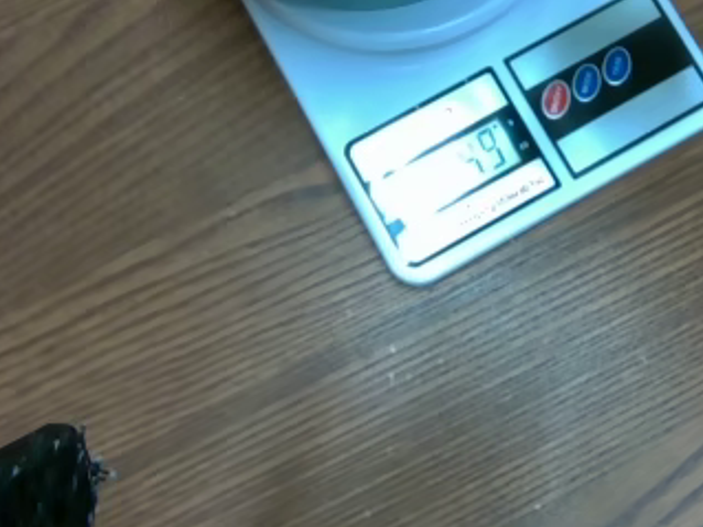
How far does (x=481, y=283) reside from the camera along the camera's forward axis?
0.284 m

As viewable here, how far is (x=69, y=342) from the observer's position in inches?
12.09

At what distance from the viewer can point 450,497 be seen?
27.2 centimetres

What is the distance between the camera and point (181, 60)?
0.323 metres

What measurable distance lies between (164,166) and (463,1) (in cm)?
14.4

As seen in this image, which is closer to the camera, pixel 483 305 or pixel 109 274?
pixel 483 305

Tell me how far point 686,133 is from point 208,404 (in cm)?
21.7

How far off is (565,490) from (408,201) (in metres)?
0.124

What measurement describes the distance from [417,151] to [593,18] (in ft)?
0.295

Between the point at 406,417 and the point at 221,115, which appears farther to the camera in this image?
the point at 221,115

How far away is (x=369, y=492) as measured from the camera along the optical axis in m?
0.277

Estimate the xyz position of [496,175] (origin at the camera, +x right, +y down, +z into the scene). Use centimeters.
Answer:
(5.7, -3.4, 27.4)

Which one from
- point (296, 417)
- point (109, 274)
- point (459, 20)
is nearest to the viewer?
point (459, 20)

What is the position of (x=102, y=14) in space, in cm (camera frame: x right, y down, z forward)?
(-11.2, -11.4, 33.3)

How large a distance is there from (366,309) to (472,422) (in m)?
0.060

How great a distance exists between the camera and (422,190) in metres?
0.276

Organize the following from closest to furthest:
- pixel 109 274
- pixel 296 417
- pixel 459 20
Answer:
pixel 459 20 → pixel 296 417 → pixel 109 274

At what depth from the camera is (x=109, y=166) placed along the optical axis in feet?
1.045

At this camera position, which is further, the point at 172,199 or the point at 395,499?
the point at 172,199

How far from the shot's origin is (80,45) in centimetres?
33.2

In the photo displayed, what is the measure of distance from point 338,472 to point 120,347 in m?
0.101

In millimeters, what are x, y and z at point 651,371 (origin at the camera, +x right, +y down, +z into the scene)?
(116, 42, 268)

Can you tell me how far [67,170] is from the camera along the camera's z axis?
1.055 feet
